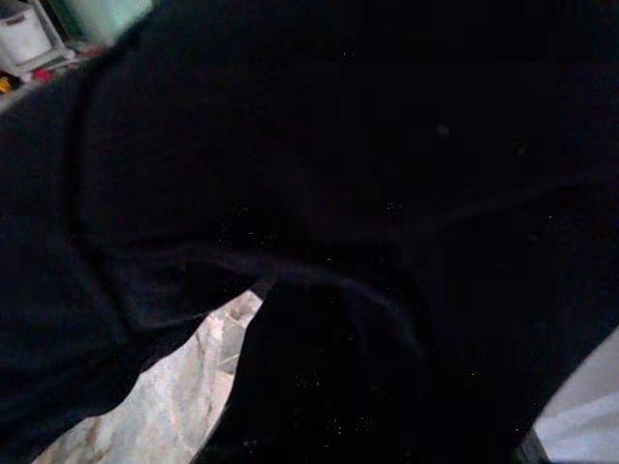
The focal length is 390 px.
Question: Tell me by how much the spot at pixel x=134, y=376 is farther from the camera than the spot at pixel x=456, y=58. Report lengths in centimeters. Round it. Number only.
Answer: 4

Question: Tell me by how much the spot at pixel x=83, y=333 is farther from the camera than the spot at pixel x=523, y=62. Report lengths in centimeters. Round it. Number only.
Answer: 2

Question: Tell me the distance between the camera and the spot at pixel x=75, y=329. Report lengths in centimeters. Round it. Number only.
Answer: 7

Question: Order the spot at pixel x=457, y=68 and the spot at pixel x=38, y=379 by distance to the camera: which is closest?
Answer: spot at pixel x=457, y=68

